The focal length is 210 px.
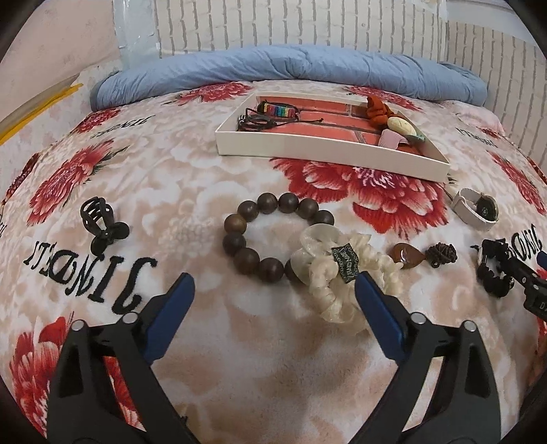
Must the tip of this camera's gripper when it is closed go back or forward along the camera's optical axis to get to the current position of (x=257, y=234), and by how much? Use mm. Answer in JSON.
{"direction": "forward", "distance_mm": 51}

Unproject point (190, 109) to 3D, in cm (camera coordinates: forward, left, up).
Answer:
(44.0, 20.2, 26.4)

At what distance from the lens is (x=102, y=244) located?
0.157 metres

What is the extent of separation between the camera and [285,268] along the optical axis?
0.153 m

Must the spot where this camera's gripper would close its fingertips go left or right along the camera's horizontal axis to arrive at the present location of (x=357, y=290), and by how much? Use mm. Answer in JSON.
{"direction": "right", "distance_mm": 46}

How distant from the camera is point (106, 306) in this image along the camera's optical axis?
4.86 inches

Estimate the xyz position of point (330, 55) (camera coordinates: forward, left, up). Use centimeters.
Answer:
(63.4, -22.7, 64.1)

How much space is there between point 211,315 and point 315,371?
7.8cm

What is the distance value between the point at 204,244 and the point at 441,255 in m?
0.213

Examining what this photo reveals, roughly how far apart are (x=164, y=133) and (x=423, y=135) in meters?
0.477

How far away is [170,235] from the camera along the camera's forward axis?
0.587ft

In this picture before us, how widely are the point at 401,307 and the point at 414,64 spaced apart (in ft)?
3.529

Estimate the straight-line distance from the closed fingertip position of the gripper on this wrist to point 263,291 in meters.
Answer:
0.023

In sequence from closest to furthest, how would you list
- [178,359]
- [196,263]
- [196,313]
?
1. [178,359]
2. [196,313]
3. [196,263]

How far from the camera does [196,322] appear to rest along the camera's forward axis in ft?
0.410

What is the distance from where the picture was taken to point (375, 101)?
334 millimetres

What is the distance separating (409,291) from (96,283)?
27.0cm

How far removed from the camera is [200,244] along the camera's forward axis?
0.567ft

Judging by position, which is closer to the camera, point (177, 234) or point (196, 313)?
point (196, 313)

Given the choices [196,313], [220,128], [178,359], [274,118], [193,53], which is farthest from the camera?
[193,53]

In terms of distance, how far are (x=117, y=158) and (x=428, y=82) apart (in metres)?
1.101

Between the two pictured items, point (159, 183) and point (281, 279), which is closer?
point (281, 279)

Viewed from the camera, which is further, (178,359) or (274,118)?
(274,118)

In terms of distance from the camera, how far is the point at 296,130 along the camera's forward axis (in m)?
0.323

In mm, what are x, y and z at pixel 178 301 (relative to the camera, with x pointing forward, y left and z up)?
(86, 44, -39)

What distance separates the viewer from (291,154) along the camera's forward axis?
0.831 feet

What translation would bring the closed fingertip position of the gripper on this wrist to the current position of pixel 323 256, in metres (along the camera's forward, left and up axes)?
(0.002, -0.033, 0.010)
